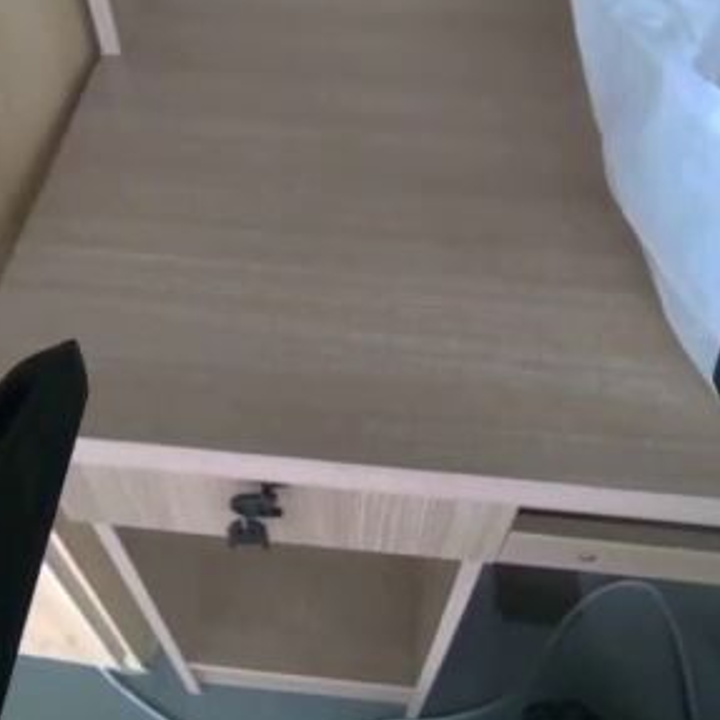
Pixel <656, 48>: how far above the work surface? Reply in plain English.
Relative to the work surface, the height of pixel <656, 48> is 16.1 cm.
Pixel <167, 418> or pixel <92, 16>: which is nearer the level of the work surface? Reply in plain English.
Of pixel <167, 418> and pixel <92, 16>, pixel <167, 418> is lower.
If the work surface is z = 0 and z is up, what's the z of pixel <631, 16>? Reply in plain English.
Relative to the work surface, the height of pixel <631, 16> is 16.0 cm.
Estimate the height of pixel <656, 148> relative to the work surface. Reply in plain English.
Pixel <656, 148> is 12.8 cm above the work surface.
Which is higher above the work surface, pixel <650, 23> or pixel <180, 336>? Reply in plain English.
Of pixel <650, 23> and pixel <180, 336>, pixel <650, 23> is higher.
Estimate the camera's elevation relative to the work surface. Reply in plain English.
The camera is 37.6 cm above the work surface.
